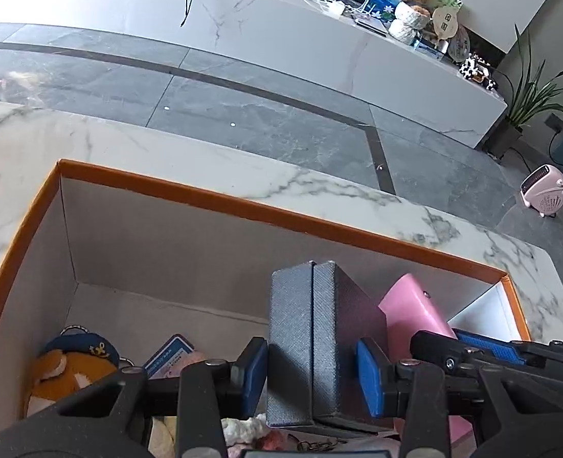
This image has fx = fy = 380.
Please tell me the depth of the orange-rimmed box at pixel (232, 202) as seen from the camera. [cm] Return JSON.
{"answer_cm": 19.6}

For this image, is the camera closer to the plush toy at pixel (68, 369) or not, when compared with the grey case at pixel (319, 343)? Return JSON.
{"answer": false}

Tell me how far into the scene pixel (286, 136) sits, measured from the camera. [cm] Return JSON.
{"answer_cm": 120.9}

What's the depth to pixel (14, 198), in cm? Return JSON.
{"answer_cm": 27.6}

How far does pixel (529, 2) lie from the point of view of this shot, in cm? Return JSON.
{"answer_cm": 132.1}

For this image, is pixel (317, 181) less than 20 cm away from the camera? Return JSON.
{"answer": false}

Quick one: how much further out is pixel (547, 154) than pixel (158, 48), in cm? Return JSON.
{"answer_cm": 69.5}

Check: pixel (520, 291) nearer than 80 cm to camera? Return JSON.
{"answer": true}

